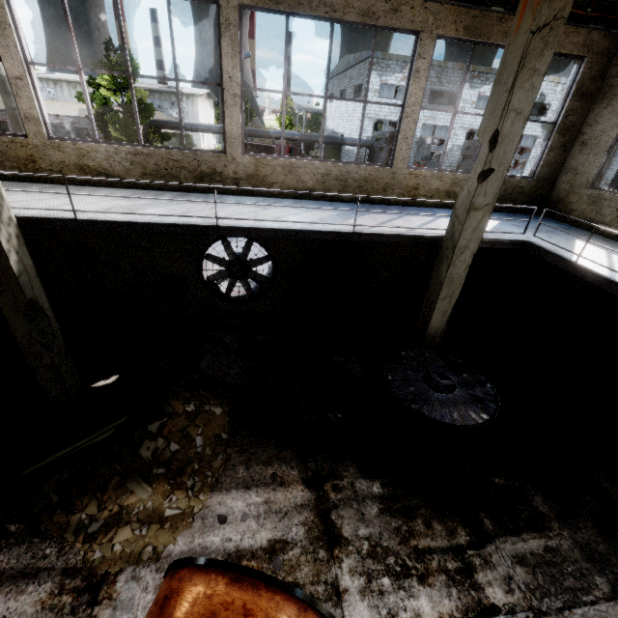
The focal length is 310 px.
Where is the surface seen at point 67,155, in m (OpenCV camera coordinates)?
(-5.35, -3.38, 6.83)

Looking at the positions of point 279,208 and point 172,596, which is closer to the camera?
point 172,596

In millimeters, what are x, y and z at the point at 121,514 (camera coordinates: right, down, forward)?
(-3070, 3354, 5051)

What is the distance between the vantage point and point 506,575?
15.9 feet

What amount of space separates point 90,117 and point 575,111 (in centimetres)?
1137

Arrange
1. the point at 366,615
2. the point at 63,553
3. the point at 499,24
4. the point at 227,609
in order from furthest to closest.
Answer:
the point at 499,24, the point at 63,553, the point at 366,615, the point at 227,609

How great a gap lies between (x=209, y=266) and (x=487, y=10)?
883 centimetres

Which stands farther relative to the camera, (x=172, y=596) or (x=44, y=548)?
(x=44, y=548)

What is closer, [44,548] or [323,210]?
[44,548]

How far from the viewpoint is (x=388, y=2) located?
617cm

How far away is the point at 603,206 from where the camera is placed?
7.39 meters

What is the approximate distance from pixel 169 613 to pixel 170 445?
10.5 feet

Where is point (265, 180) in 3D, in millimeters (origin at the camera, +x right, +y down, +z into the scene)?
(-1081, -3171, 7602)

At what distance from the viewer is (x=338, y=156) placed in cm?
3409

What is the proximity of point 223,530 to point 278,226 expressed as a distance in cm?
530

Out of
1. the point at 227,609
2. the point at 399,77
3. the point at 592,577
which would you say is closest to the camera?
the point at 227,609

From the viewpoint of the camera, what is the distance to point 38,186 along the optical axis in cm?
680

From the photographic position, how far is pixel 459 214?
5.69m

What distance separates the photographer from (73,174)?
23.1 ft

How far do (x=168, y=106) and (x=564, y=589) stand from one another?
231 ft

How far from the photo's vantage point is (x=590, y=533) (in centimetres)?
549

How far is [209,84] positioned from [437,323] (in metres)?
7.05

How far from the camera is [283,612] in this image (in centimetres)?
281
